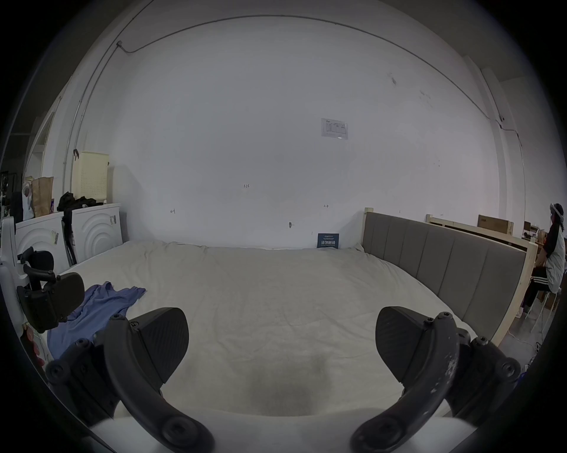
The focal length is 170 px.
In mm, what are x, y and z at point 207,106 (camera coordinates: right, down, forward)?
(-629, -994, 1056)

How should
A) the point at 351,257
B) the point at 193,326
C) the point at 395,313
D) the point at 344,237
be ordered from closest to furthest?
the point at 395,313 < the point at 193,326 < the point at 351,257 < the point at 344,237

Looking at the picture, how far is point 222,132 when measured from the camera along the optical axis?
1.113 m

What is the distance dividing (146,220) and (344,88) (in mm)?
2126

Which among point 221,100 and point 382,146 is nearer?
point 221,100

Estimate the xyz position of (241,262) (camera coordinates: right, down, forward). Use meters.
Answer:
(-0.244, 0.201, 0.930)

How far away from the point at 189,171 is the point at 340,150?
1.214m

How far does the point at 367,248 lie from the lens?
111.5 cm

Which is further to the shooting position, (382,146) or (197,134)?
(382,146)

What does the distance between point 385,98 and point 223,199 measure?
1766 mm

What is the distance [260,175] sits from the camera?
1.193 meters

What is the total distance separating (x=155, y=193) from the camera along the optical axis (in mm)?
1159

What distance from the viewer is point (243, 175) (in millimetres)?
1185

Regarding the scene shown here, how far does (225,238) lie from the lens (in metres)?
1.252

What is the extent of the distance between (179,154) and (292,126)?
0.932 m

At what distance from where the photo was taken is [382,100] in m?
1.103

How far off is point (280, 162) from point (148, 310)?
1177mm

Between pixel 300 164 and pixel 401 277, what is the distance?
39.20 inches

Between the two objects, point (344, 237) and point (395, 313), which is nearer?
point (395, 313)

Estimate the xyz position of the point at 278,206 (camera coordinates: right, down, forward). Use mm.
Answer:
(-38, -156, 1237)

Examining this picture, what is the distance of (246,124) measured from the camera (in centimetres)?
111.3

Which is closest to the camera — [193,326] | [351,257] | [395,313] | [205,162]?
[395,313]

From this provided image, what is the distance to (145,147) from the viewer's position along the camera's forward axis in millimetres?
1074
